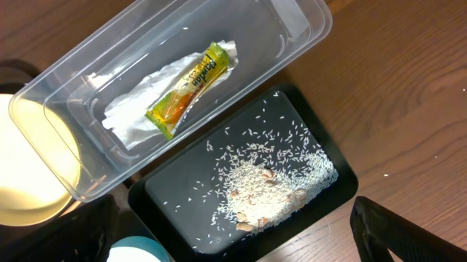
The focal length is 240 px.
Query: How far must you still advance to be level with the black tray @ (177, 226)? Tell me briefly.
Result: It's 19.4 cm.
Query: How far across, left or right, is the black tray @ (177, 226) from the jaws? Tell me briefly.
Result: 8.3 cm left to line up with the black tray @ (177, 226).
